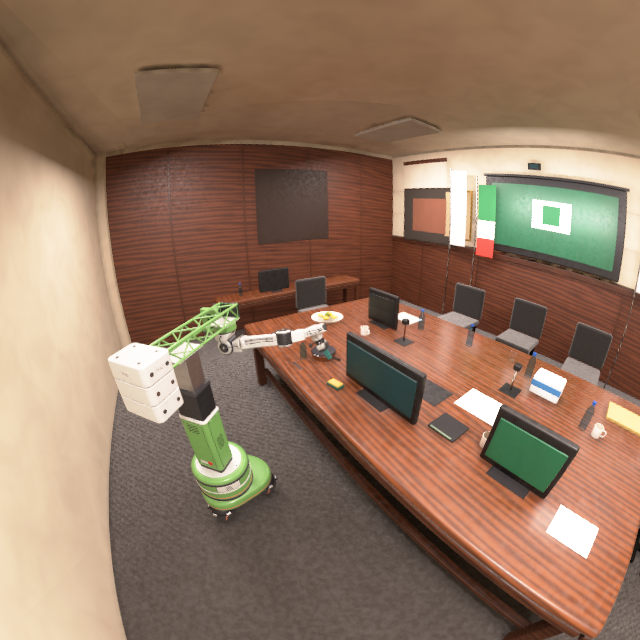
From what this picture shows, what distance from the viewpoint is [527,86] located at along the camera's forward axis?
1.36 meters

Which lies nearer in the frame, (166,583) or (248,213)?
(166,583)

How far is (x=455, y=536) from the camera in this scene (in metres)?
0.83

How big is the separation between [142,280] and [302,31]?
152.74 inches

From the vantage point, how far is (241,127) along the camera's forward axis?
3.22m

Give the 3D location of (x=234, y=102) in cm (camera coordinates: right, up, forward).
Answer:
(-93.9, 238.9, 232.1)

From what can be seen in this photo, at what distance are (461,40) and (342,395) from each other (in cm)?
269.7

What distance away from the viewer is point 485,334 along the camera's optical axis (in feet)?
14.29

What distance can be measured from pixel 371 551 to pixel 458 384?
133.4cm

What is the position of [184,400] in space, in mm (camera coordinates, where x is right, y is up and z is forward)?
(-704, -418, 1296)

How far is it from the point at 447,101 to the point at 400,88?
0.60 metres

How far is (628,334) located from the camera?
214.8cm

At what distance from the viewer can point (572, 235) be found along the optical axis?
262.1 centimetres

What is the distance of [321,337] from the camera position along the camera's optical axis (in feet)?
6.32

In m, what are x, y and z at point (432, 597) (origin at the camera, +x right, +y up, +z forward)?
(0.669, -1.651, 0.974)

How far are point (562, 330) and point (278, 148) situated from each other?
5469 millimetres

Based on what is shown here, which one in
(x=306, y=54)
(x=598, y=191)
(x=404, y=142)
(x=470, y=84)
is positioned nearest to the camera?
(x=306, y=54)

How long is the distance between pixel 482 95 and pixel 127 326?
5614mm

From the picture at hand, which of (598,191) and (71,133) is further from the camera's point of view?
(598,191)

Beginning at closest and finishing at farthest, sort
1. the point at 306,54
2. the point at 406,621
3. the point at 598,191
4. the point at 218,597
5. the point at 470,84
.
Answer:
the point at 406,621 < the point at 218,597 < the point at 306,54 < the point at 470,84 < the point at 598,191

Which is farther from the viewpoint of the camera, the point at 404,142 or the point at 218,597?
the point at 404,142

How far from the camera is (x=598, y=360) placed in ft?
6.89

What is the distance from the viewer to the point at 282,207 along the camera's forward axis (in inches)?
176.94
